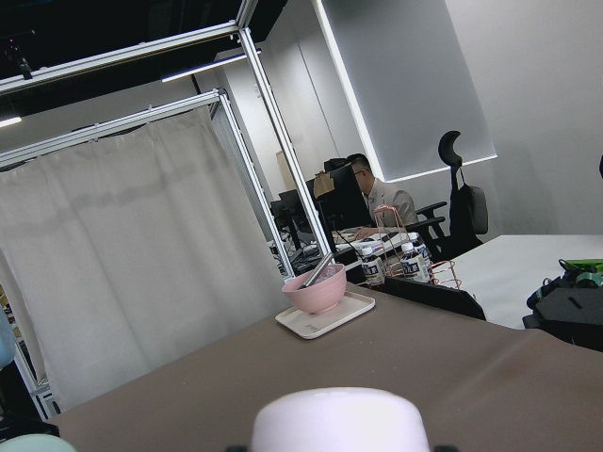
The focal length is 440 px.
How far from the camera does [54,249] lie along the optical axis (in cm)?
179.5

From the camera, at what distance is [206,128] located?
2028 mm

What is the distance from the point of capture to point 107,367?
1.818 meters

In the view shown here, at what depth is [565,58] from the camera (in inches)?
98.84

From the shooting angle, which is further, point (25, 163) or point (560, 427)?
point (25, 163)

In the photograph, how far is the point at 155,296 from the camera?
1904 mm

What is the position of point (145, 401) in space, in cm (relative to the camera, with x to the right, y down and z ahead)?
(-39.6, 44.7, 109.8)

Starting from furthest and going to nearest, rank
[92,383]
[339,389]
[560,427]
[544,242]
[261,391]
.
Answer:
[92,383] → [544,242] → [261,391] → [560,427] → [339,389]

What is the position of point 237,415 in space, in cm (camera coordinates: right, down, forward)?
(-12.5, 36.8, 83.9)

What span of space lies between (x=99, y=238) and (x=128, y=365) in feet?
1.815

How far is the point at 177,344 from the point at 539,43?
8.715 feet

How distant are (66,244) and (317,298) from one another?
1192 millimetres

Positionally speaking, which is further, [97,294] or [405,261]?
[97,294]

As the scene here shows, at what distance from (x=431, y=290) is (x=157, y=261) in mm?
1311

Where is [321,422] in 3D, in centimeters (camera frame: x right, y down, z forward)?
(0.5, 5.6, 12.2)

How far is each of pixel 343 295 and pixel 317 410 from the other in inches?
46.00

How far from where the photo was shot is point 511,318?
1023 mm

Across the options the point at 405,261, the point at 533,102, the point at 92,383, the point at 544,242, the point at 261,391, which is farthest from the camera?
the point at 533,102

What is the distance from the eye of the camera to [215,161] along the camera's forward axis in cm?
203.0

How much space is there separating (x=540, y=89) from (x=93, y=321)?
281.7 cm

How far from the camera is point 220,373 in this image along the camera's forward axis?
1094mm

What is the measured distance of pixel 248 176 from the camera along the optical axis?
2095 mm

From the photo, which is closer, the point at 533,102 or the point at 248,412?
the point at 248,412
